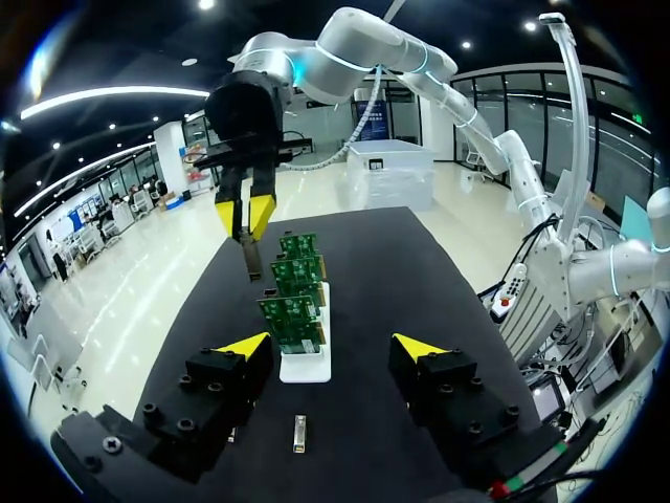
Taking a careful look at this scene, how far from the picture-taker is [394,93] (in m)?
4.30

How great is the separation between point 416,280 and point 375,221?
0.32 metres

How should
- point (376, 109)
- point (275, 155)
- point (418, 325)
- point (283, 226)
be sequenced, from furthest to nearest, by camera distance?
point (376, 109) → point (283, 226) → point (418, 325) → point (275, 155)

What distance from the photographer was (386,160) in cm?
225.4

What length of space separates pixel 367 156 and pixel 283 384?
7.715ft

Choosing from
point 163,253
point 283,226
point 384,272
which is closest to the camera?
point 384,272

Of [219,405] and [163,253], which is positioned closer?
[219,405]

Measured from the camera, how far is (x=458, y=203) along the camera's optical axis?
9.381 feet

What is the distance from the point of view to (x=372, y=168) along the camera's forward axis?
2281 mm

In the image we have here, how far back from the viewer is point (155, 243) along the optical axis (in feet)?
9.53

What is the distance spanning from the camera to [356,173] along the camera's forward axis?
264.3 cm

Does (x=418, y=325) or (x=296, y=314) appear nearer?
(x=296, y=314)

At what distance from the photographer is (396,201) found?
2.50 m

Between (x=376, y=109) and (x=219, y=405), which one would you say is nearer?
(x=219, y=405)

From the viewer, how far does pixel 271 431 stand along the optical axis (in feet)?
0.73

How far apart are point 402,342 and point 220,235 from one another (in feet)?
10.19

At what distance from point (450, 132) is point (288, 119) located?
13.390ft

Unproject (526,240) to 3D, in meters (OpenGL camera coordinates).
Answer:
(0.580, 0.045, -0.492)

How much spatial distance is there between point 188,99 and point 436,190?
5.98 metres

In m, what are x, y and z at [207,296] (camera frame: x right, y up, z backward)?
(-0.328, -0.104, -0.484)

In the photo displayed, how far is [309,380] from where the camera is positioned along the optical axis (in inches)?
11.51

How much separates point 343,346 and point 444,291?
238mm

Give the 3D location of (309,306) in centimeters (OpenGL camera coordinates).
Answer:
(-3.2, -6.0, -25.1)
